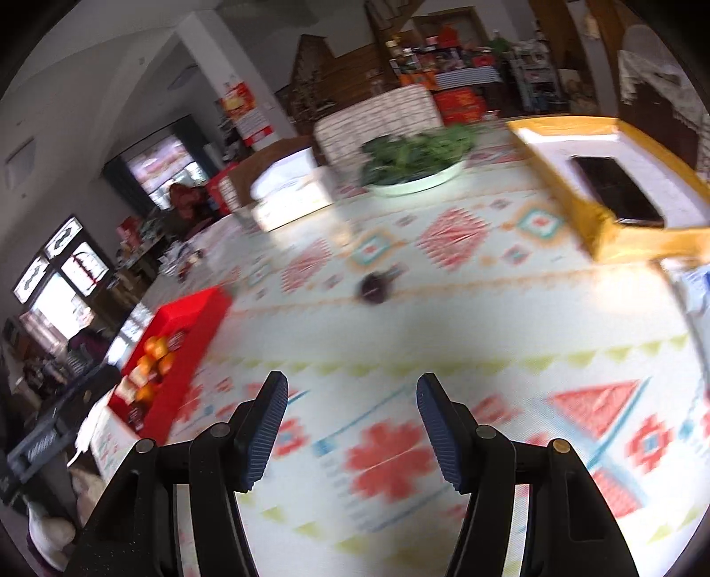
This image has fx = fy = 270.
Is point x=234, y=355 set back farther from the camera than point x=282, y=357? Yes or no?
Yes.
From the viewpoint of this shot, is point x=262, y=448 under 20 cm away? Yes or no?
Yes.
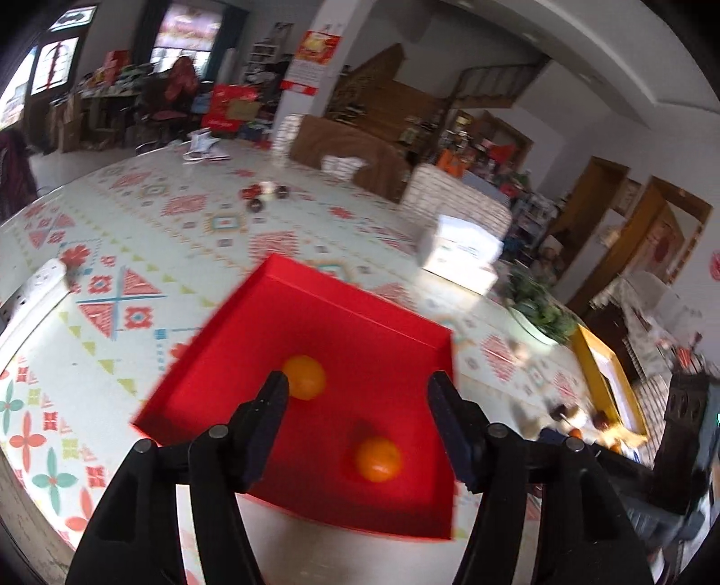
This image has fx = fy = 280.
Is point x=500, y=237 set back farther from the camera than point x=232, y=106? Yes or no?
No.
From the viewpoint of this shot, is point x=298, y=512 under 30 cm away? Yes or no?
Yes.
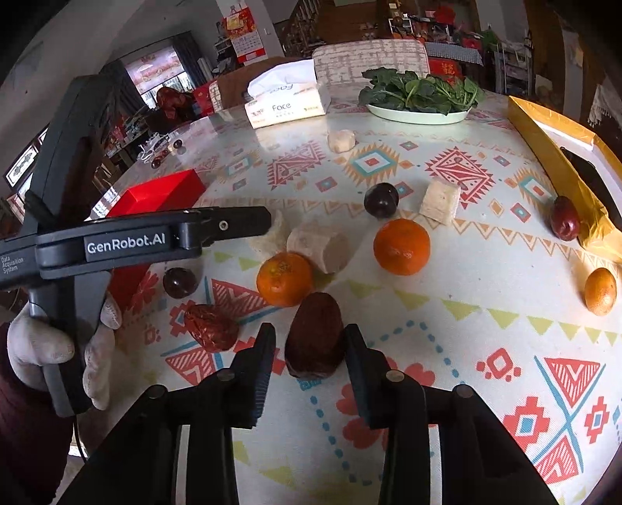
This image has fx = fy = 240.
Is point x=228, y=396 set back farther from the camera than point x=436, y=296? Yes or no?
No.
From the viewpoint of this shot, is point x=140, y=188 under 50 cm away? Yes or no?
Yes.
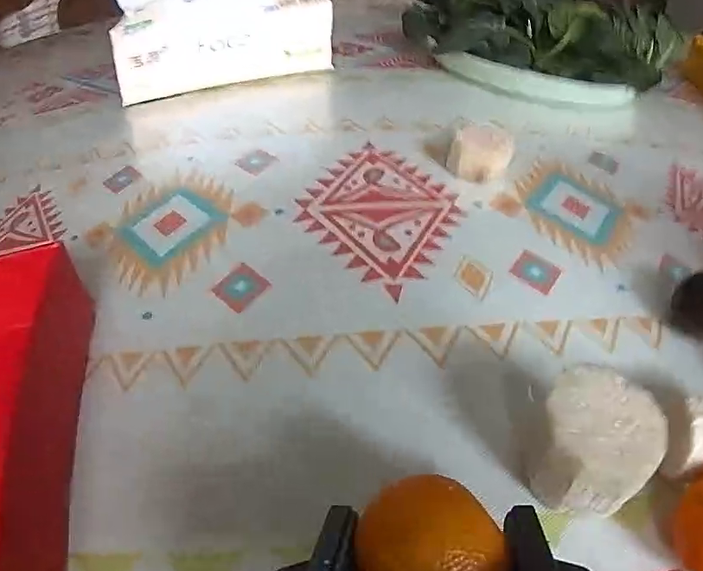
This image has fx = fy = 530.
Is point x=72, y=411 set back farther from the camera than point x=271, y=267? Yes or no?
No.
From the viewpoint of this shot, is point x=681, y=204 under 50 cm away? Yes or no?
Yes.
